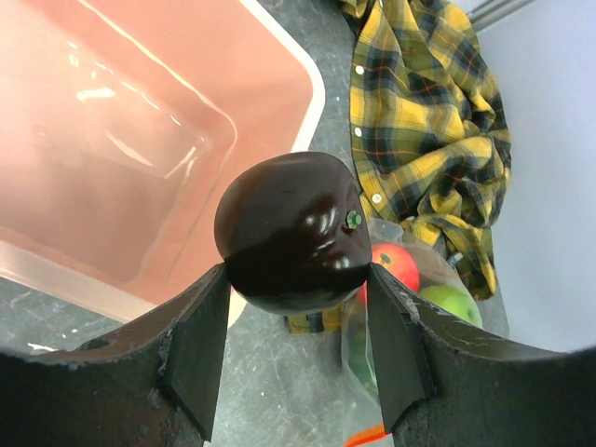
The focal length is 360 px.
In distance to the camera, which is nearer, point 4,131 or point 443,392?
point 443,392

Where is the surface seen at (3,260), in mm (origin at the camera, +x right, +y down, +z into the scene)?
(-119, 15, 143)

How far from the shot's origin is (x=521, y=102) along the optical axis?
696 millimetres

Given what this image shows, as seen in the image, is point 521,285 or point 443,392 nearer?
point 443,392

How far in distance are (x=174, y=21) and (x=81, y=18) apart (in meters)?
0.083

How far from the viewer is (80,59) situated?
0.299 meters

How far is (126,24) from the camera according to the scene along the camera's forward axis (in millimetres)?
282

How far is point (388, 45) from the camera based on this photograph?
21.80 inches

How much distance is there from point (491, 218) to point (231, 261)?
567 mm

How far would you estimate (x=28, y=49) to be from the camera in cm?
27.7

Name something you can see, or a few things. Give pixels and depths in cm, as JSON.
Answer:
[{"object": "glossy dark brown fruit", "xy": [294, 233], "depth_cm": 12.3}, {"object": "yellow-and-black plaid shirt", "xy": [419, 121], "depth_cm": 53.0}, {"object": "pink tub", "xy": [112, 139], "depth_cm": 30.7}]

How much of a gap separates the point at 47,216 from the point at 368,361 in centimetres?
29.7

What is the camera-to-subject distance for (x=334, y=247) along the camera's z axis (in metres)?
0.128

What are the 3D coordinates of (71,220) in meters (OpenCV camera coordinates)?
(-0.182, -0.002, 0.281)

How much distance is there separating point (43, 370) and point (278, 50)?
0.259 meters

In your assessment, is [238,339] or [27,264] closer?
[27,264]

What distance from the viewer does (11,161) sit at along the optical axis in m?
0.262

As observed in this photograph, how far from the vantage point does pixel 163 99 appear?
330mm
